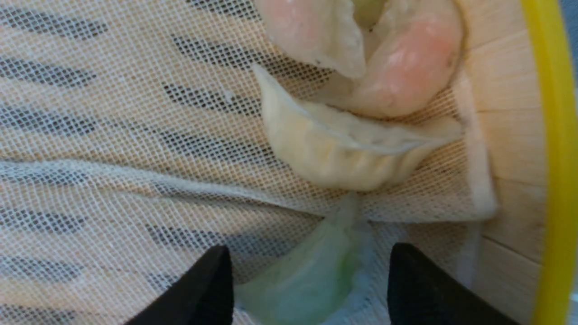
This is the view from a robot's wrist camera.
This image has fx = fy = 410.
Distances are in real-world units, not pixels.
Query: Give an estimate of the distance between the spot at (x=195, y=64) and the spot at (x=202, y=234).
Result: 49 mm
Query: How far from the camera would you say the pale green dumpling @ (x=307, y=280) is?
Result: 114 mm
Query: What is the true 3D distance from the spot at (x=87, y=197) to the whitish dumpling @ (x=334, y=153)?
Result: 70 mm
